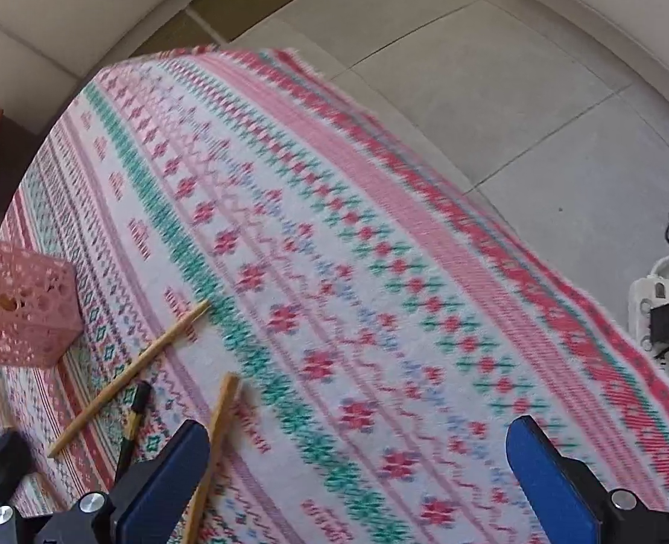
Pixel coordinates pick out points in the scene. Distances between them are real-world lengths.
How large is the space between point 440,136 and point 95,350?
0.453 meters

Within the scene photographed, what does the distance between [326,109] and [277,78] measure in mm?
57

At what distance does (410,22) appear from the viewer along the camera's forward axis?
0.532 metres

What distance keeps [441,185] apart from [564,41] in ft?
1.705

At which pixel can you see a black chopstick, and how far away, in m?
(133, 417), 0.190 m

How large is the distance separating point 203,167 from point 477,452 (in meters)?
0.220

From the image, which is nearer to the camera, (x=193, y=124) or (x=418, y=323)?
(x=418, y=323)

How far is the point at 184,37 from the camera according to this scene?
0.765 metres

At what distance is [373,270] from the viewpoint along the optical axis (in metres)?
0.165

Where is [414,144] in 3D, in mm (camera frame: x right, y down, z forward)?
(102, -172, 467)

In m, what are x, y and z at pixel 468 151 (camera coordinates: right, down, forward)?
(0.168, -0.159, 0.440)

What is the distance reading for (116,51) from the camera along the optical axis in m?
0.804

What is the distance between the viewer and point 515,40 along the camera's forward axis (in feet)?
1.506

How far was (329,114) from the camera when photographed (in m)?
0.205

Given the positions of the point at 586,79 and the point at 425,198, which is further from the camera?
the point at 586,79

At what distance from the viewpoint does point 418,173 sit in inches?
7.16

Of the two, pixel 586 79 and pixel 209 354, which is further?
pixel 586 79

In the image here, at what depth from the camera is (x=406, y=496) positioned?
0.136 meters
